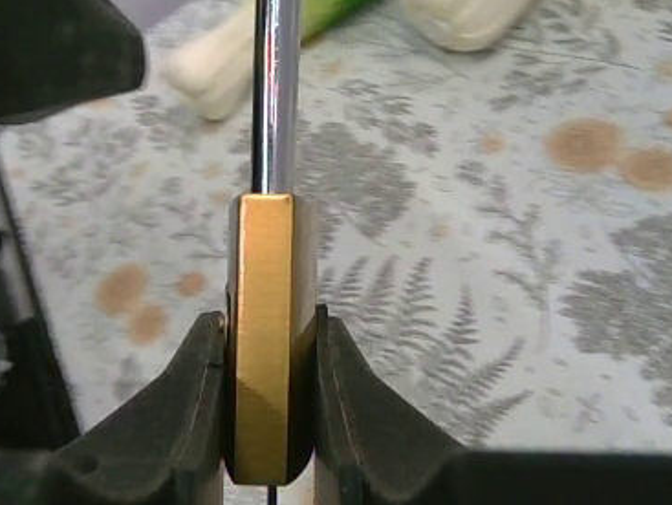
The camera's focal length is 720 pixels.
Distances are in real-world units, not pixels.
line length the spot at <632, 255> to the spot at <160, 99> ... 38.0 centimetres.
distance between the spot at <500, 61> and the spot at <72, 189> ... 33.4 centimetres.
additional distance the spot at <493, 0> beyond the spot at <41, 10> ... 27.8 centimetres.
